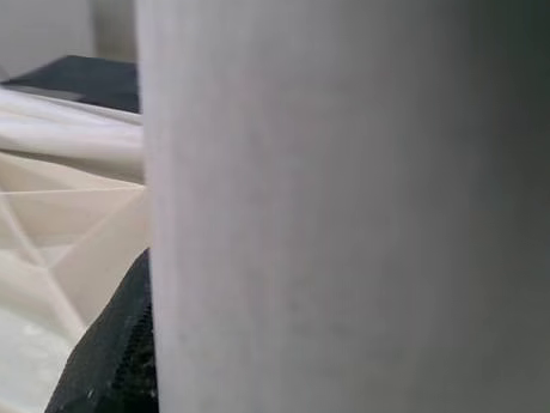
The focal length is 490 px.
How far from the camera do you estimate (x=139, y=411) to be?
0.060 meters

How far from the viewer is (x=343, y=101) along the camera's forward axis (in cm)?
5.3

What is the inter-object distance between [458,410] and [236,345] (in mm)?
28

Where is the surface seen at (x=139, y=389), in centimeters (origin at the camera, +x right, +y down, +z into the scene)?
(-1.7, 2.3, 6.1)

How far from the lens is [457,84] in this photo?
5.3cm

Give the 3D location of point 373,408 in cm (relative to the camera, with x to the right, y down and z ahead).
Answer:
(1.2, 2.5, 6.2)

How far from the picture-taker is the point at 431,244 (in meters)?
0.057

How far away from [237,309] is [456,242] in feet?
0.089

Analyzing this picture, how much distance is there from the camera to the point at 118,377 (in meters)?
0.061

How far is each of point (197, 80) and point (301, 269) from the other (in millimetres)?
25

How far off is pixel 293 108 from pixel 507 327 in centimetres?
3.7

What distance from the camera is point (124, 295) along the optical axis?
7.2 cm

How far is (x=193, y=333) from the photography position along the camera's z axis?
0.064 meters

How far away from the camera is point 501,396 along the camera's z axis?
6.3 cm

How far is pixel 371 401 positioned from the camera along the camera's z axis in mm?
62

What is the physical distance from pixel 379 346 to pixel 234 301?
18 millimetres

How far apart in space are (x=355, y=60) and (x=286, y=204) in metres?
0.018

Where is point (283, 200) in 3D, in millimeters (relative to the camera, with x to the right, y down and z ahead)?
(1, -1, 57)
